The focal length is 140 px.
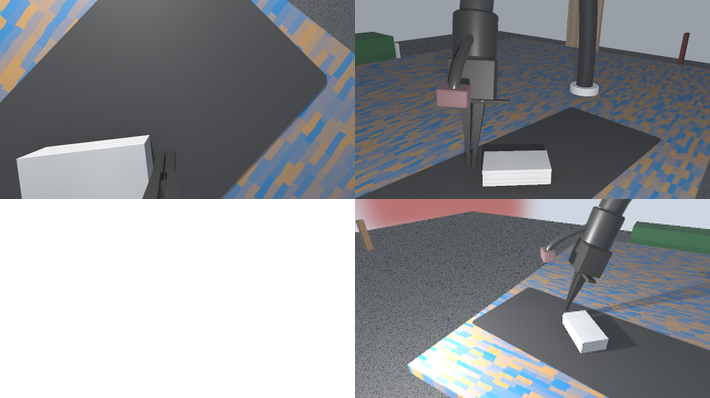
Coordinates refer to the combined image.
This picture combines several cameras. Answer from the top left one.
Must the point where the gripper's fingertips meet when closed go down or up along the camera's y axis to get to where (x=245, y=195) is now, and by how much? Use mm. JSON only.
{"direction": "down", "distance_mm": 61}

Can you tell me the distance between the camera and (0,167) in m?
0.153

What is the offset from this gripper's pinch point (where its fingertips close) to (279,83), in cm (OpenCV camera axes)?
(12.5, -6.8, 3.3)

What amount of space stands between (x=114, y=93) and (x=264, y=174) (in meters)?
0.193

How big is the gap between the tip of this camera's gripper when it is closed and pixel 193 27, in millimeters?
136

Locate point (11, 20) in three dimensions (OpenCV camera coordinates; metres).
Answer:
(-0.176, -0.084, 0.152)

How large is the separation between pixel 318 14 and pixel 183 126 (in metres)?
1.193

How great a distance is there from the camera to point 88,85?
0.508ft

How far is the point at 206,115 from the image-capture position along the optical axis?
0.160 meters

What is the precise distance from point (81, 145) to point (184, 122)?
0.107 metres

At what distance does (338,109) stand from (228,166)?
14.5cm

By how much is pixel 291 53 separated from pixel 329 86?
0.059 m

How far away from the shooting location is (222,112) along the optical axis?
16.0cm

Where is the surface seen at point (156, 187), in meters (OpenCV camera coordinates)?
(-0.014, 0.056, 0.092)

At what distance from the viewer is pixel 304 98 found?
16.3cm

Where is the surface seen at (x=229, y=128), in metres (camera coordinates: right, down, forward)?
(0.058, 0.033, 0.161)

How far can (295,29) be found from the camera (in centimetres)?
16.3

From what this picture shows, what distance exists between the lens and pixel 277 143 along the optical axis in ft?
0.541

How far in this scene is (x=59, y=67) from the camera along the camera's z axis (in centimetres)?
15.3

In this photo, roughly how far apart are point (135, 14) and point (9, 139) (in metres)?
0.191

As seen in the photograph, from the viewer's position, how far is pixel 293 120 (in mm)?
165

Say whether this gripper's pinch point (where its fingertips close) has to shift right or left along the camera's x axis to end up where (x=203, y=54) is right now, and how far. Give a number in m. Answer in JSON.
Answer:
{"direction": "right", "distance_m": 0.039}
